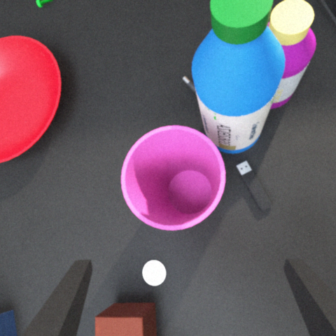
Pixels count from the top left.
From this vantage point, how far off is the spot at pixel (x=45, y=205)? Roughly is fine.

Somewhere near 336 mm.

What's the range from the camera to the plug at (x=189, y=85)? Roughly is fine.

It's roughly 319 mm from the lens.

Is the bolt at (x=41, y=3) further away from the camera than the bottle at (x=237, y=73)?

Yep.

